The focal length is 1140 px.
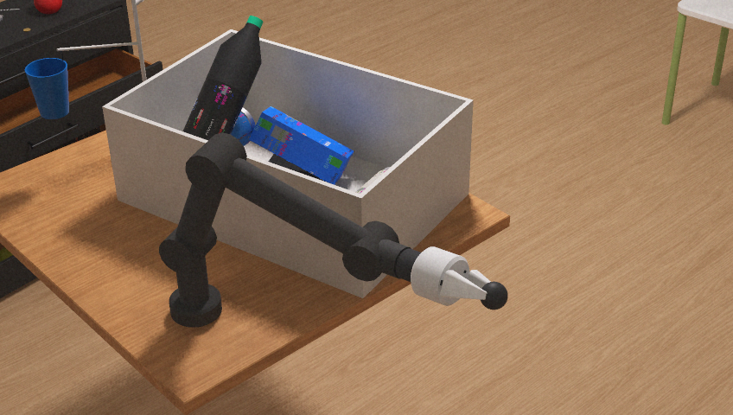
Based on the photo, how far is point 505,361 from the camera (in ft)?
10.04

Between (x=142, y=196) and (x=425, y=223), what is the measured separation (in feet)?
1.88

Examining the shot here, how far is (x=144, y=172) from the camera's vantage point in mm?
2237

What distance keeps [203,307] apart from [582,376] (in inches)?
53.45

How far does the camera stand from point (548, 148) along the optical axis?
3.95 metres

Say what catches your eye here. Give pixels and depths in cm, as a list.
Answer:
- cup [49, 86]: 223.5 cm
- box [301, 145]: 231.1 cm

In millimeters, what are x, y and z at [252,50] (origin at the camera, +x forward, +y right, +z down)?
(2226, -222, -307)

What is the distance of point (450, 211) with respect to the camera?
2.29 meters

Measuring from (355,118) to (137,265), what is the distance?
1.846ft

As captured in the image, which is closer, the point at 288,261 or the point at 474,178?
the point at 288,261

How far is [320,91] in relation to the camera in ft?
7.92

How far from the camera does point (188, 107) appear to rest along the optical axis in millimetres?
2424

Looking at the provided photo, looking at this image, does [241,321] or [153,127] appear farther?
[153,127]

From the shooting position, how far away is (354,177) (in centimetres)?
238.8

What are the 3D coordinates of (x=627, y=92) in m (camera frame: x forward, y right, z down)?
(4.277, 0.980, -0.434)

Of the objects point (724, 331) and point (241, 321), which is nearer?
point (241, 321)

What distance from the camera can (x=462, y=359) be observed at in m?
3.07

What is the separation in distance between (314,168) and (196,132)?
26.6cm
